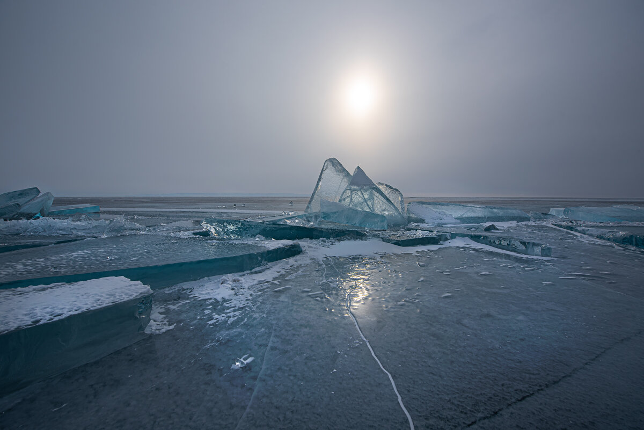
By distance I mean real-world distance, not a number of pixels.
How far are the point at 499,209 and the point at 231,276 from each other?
624 centimetres

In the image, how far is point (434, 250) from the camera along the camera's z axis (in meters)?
2.68

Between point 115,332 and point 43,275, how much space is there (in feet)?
2.42

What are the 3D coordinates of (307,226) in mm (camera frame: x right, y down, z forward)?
(-185, 148, 3230)

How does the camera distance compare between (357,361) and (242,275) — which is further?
(242,275)

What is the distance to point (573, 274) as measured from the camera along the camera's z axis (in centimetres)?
189

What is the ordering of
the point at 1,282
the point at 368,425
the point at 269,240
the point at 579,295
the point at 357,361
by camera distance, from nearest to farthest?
1. the point at 368,425
2. the point at 357,361
3. the point at 1,282
4. the point at 579,295
5. the point at 269,240

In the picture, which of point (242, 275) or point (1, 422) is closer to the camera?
point (1, 422)

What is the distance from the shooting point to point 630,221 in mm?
5426

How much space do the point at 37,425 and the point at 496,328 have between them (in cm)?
148

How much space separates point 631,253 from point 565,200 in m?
27.2

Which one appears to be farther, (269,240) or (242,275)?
(269,240)

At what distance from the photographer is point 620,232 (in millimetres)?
3309

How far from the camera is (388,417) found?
2.08ft

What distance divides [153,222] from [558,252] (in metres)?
6.08

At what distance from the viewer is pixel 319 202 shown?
178 inches

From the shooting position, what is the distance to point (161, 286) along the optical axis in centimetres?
163

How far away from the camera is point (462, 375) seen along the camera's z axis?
2.60ft

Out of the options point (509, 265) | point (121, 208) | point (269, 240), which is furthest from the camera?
point (121, 208)

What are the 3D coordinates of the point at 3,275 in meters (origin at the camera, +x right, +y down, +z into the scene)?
(-1.66, 0.32, 1.34)

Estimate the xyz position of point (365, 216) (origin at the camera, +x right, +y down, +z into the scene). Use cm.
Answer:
(67, 2, 399)

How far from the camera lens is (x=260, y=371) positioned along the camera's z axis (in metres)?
0.82

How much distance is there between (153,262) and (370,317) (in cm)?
138
